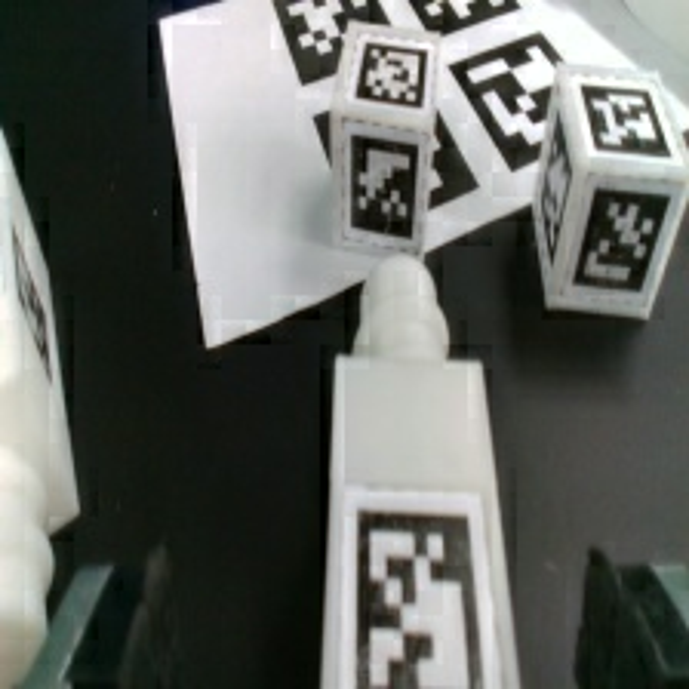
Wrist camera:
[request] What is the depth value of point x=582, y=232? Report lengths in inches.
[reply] 5.3 in
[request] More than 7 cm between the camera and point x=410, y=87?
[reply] yes
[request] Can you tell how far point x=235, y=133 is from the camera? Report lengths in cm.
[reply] 18.7 cm
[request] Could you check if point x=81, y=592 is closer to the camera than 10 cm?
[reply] yes
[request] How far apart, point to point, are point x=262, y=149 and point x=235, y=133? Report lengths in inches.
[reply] 0.5 in
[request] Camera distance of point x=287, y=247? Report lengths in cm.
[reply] 15.9 cm
